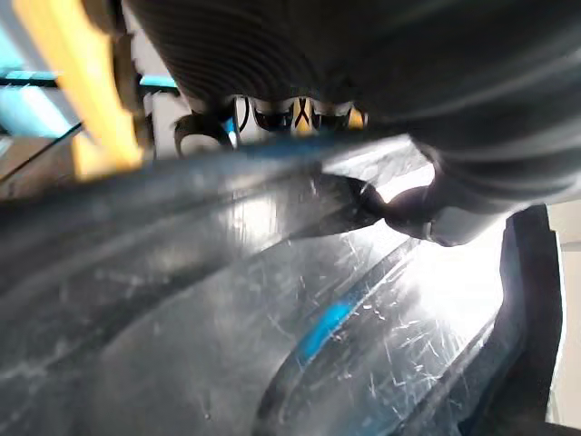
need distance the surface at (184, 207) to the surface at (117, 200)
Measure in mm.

15

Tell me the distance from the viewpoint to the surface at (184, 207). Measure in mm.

72

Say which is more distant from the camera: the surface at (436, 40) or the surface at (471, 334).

surface at (471, 334)

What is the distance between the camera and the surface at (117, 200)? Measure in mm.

65

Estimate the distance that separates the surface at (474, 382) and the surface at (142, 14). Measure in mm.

173

